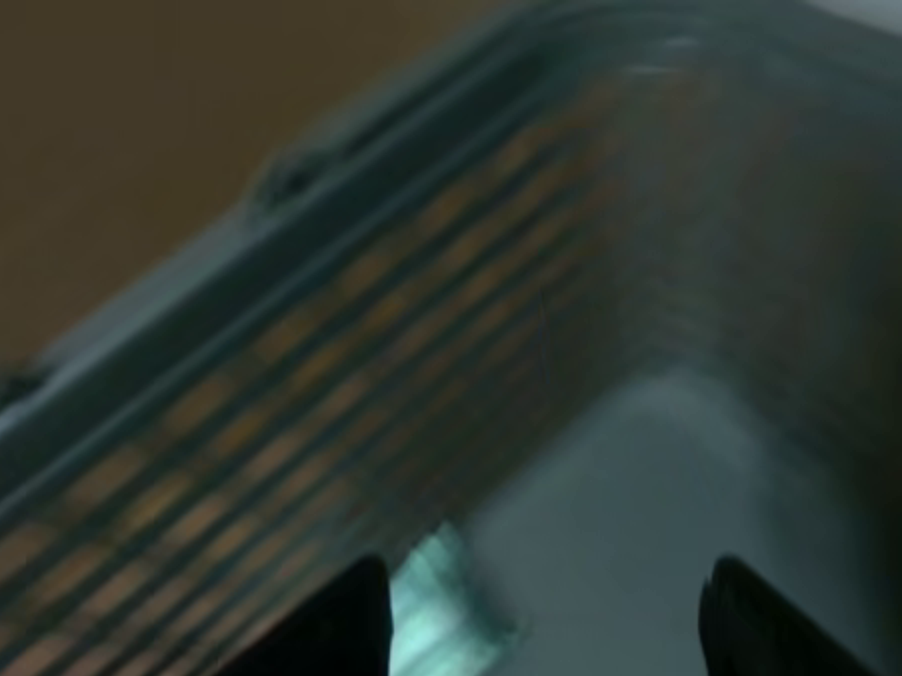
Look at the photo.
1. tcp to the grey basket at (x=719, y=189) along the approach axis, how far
22.4 centimeters.
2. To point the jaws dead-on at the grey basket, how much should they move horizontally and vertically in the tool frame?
Right by 7.9 centimeters, up by 1.4 centimeters.
